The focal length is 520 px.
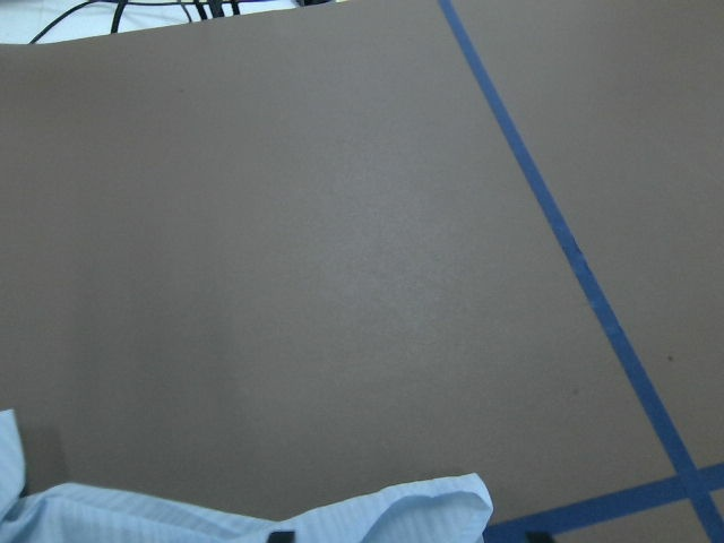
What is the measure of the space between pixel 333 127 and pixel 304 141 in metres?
0.023

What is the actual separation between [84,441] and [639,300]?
0.294 m

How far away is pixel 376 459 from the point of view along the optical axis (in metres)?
0.242

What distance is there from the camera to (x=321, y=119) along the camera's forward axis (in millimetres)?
359

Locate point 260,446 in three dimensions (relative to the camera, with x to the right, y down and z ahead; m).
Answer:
(-0.048, 0.083, 0.246)

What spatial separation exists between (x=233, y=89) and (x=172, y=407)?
0.230 m

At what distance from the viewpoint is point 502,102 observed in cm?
36.7

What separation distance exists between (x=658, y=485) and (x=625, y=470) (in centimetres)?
1.5

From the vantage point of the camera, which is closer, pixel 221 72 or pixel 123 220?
pixel 123 220

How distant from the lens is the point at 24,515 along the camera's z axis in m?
0.229

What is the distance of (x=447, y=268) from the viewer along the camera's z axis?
0.972 feet

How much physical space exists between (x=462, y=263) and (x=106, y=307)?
0.198m

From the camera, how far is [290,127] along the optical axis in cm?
35.5

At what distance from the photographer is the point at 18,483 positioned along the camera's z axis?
0.771ft

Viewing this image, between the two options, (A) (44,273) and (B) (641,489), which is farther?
(A) (44,273)

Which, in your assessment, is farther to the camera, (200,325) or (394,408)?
(200,325)

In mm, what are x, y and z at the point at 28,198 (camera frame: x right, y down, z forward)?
(-209, -45, 325)

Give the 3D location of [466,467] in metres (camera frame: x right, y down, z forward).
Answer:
(0.047, 0.091, 0.240)

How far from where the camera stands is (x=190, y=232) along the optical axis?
31.1 cm

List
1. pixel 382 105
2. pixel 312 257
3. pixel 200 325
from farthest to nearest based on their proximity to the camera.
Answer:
pixel 382 105 → pixel 312 257 → pixel 200 325

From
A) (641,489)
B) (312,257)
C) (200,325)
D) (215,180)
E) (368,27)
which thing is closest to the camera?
(641,489)

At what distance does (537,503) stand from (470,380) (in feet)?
0.203

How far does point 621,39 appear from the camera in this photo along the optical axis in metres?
0.403
